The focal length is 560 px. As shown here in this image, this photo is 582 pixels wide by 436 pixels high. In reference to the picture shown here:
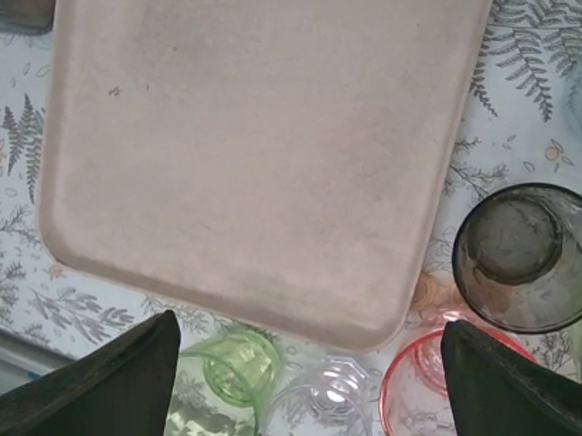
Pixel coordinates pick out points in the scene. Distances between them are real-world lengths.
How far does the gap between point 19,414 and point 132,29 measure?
0.341 m

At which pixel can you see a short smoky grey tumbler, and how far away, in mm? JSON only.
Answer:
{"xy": [533, 259], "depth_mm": 327}

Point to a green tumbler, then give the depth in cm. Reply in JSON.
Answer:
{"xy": [215, 395], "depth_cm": 39.6}

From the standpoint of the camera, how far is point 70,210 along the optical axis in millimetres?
408

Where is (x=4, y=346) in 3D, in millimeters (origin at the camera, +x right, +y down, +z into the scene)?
(-228, 102, 445)

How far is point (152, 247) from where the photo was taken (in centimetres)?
39.4

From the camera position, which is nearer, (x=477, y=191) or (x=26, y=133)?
(x=477, y=191)

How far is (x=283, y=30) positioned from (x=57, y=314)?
26.7cm

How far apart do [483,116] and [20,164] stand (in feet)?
1.066

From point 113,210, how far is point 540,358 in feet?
0.989

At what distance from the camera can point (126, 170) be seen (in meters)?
0.392

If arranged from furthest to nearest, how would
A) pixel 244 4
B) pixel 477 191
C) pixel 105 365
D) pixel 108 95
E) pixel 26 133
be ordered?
1. pixel 26 133
2. pixel 108 95
3. pixel 244 4
4. pixel 477 191
5. pixel 105 365

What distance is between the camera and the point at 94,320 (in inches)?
16.46

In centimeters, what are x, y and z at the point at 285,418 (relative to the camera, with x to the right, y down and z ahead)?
(-0.4, 14.1, 38.4)

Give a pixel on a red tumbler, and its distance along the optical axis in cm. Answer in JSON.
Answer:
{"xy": [426, 404], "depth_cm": 35.2}

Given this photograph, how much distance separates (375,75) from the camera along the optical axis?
34.1 centimetres

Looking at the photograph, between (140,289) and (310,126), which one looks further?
(140,289)

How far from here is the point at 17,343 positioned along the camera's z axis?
1.450 feet

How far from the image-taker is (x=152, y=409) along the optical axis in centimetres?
12.5

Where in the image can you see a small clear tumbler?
[316, 422]

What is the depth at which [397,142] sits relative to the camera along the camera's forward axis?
341 millimetres
